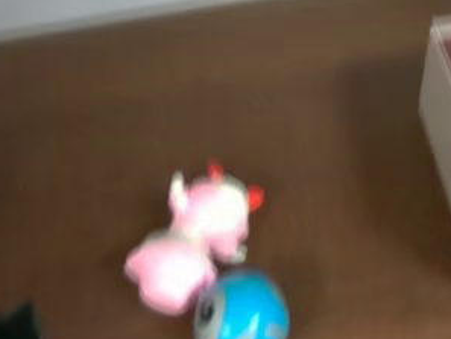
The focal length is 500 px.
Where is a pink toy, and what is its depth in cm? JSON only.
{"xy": [170, 268], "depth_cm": 32.1}
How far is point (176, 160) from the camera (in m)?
0.450
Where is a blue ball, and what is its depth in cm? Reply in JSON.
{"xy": [242, 319], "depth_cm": 28.7}
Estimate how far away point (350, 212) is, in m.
0.395
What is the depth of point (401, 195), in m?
0.399
